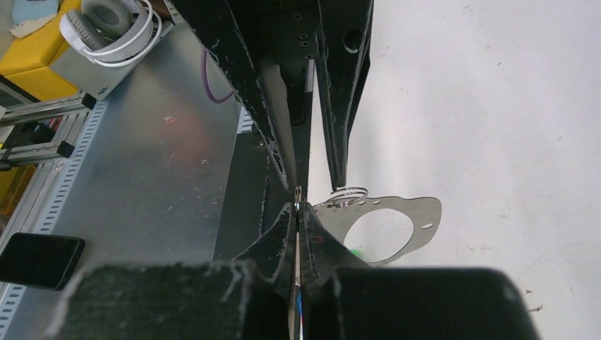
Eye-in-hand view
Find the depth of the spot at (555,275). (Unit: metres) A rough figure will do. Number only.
0.30
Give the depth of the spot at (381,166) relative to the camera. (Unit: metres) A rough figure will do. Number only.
0.40
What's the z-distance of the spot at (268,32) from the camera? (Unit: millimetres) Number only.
135
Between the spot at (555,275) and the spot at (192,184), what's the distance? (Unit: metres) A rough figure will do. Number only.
0.47
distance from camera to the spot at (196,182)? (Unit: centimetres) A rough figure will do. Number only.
48
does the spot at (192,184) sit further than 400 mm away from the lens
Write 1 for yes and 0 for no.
1
